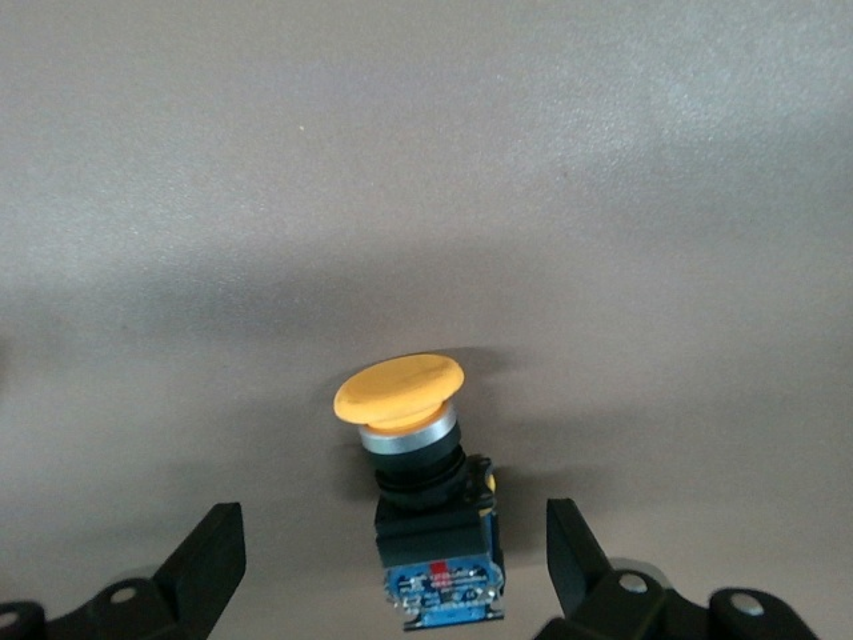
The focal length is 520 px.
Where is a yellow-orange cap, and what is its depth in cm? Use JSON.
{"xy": [395, 396], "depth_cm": 14.4}
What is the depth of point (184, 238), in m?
0.169
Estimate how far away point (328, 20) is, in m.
0.151
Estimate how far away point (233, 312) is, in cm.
17.3
